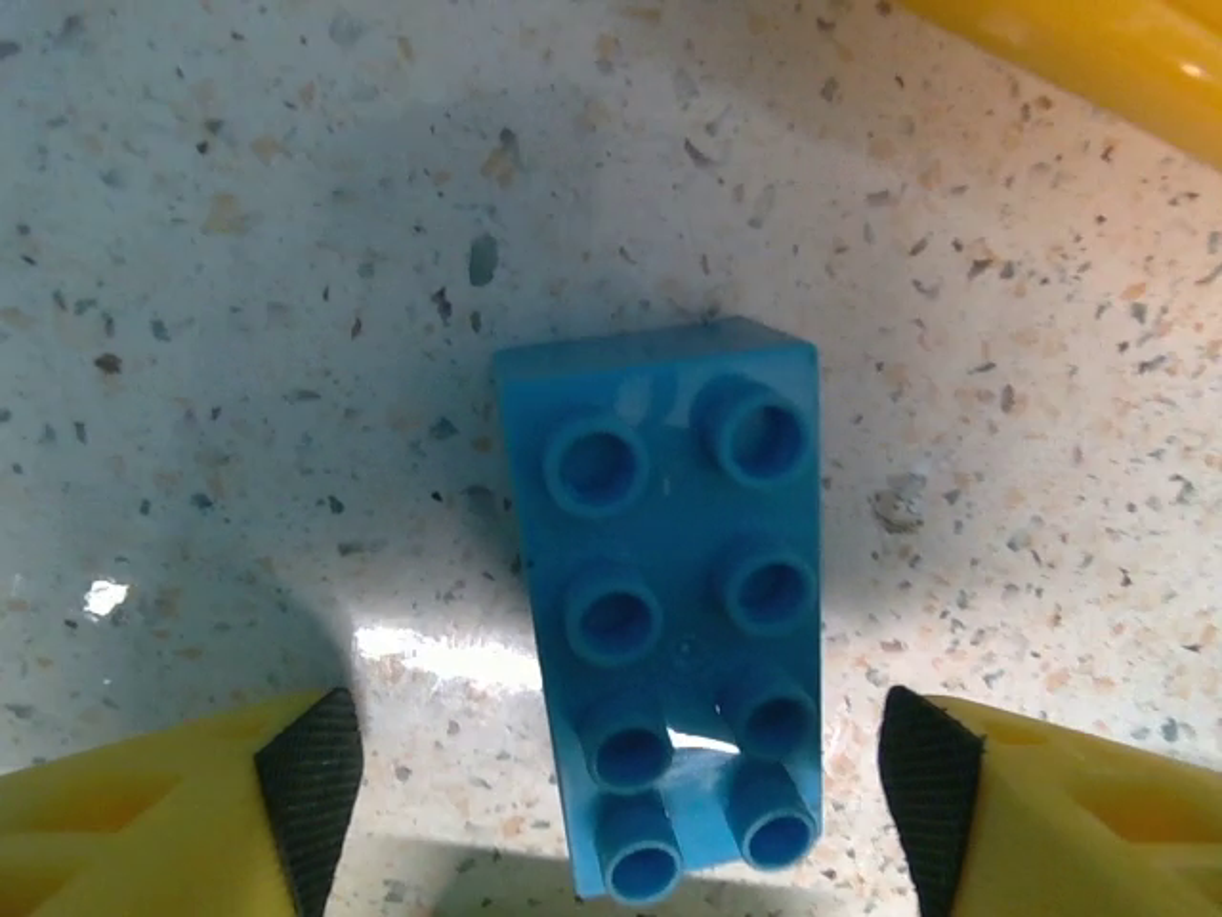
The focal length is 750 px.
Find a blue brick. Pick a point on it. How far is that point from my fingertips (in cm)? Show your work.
Where the fingertips would meet: pixel (620, 730), depth ≈ 9.3 cm
Blue brick: pixel (663, 447), depth ≈ 7.2 cm
Ahead = object depth − fingertip depth = 7.2 − 9.3 = -2.1 cm
Right of the fingertips ≈ 0.4 cm
Down from the fingertips ≈ -3.5 cm
Distance = √(ahead² + right² + down²) = √((-2.1)² + 0.4² + (-3.5)²) = 4.1 cm
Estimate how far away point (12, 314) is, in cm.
7.5
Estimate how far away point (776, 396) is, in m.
0.07
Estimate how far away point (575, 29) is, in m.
0.08
